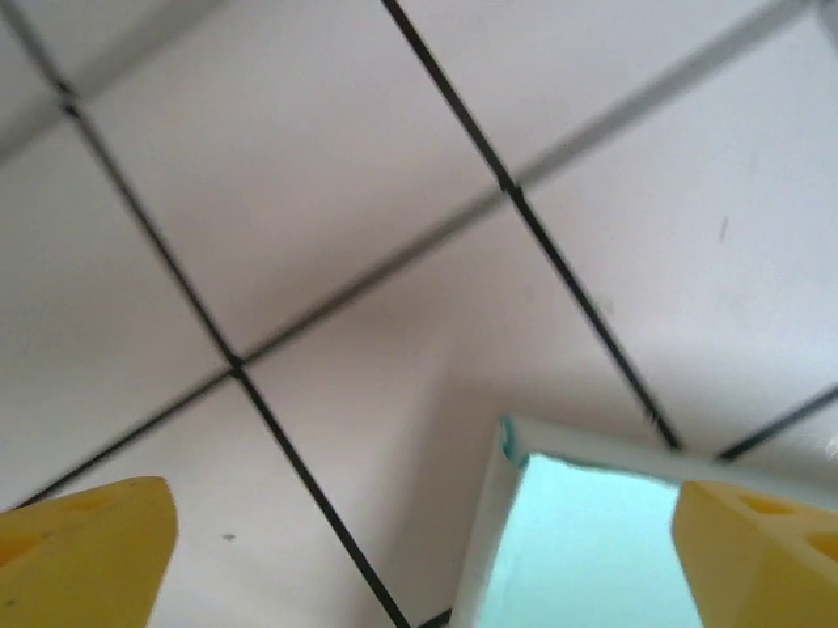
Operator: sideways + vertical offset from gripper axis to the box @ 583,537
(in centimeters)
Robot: right by 4.8; down by 5.6
